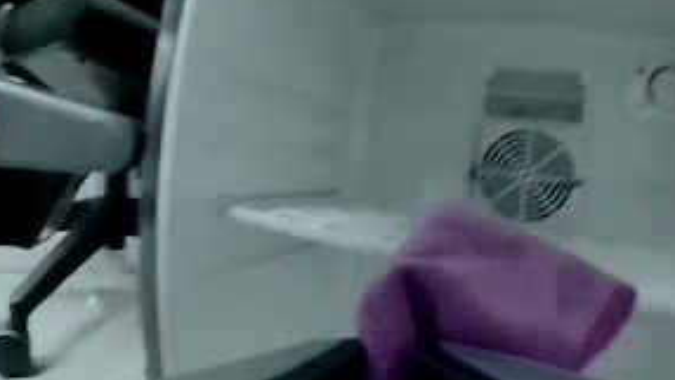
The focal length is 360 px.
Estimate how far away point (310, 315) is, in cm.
32.9
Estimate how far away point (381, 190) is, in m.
0.361
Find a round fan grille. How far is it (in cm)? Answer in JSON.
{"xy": [525, 175], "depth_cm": 29.8}
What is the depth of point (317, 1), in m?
0.276
